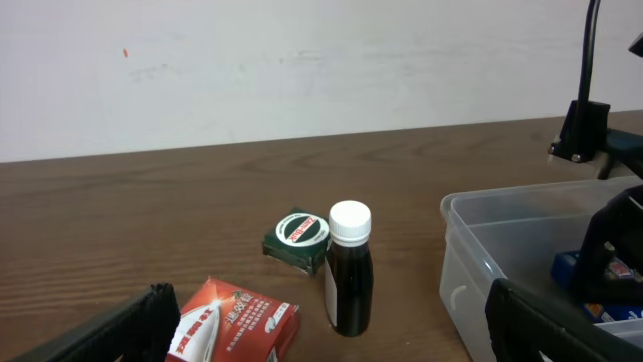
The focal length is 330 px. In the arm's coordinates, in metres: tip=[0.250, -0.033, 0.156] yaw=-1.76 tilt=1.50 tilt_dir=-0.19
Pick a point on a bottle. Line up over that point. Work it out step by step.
Bottle: at (347, 260)
Where the gripper would land: below the image
Offset right in the image ≈ 0.017 m
Offset up in the image ≈ 0.108 m
Image right, in the arm's axes = (cos(yaw), sin(yaw)) = (cos(-1.76), sin(-1.76)) = (-0.188, -0.982)
Image up, in the arm's axes = (-sin(yaw), cos(yaw)) = (0.982, -0.188)
Move = offset right × image right + offset up × image up = 0.017 × (-0.188, -0.982) + 0.108 × (0.982, -0.188) = (0.103, -0.037) m
Goal = tip + move = (0.250, -0.033) + (0.103, -0.037) = (0.353, -0.070) m
Length of the move = √(0.103² + (-0.037)²) = 0.109 m
Lined up before moving (within 0.02 m)? 0.109 ≥ 0.02, so no
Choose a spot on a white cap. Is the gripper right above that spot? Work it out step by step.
White cap: at (349, 216)
Where the gripper would land: below the image
Offset right in the image ≈ 0.018 m
Offset up in the image ≈ 0.118 m
Image right, in the arm's axes = (cos(yaw), sin(yaw)) = (cos(-1.76), sin(-1.76)) = (-0.188, -0.982)
Image up, in the arm's axes = (-sin(yaw), cos(yaw)) = (0.982, -0.188)
Move = offset right × image right + offset up × image up = 0.018 × (-0.188, -0.982) + 0.118 × (0.982, -0.188) = (0.112, -0.040) m
Goal = tip + move = (0.250, -0.033) + (0.112, -0.040) = (0.362, -0.073) m
Length of the move = √(0.112² + (-0.040)²) = 0.119 m
Lined up (within 0.02 m)? 0.119 ≥ 0.02, so no
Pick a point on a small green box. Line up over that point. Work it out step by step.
Small green box: at (295, 241)
Where the gripper would land: below the image
Offset right in the image ≈ -0.029 m
Offset up in the image ≈ 0.192 m
Image right, in the arm's axes = (cos(yaw), sin(yaw)) = (cos(-1.76), sin(-1.76)) = (-0.188, -0.982)
Image up, in the arm's axes = (-sin(yaw), cos(yaw)) = (0.982, -0.188)
Move = offset right × image right + offset up × image up = -0.029 × (-0.188, -0.982) + 0.192 × (0.982, -0.188) = (0.194, -0.008) m
Goal = tip + move = (0.250, -0.033) + (0.194, -0.008) = (0.444, -0.041) m
Length of the move = √(0.194² + (-0.008)²) = 0.194 m
Lined up before moving (within 0.02 m)? 0.194 ≥ 0.02, so no
